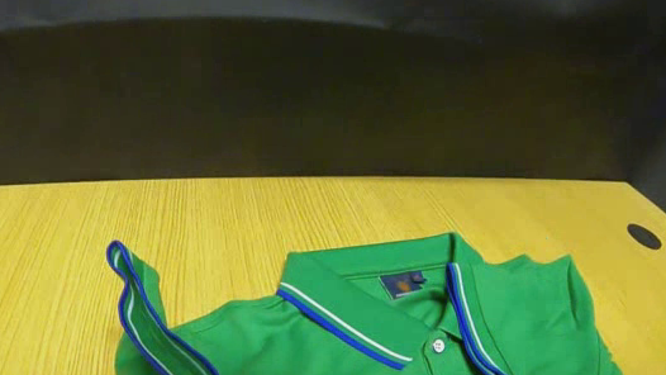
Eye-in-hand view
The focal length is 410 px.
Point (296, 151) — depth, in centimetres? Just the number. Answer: 34.8
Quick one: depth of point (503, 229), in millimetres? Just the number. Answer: 354
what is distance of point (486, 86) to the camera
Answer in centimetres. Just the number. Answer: 35.0
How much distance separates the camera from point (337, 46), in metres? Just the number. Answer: 0.294
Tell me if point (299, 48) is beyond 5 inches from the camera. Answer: Yes.
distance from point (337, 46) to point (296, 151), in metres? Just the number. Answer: 0.109
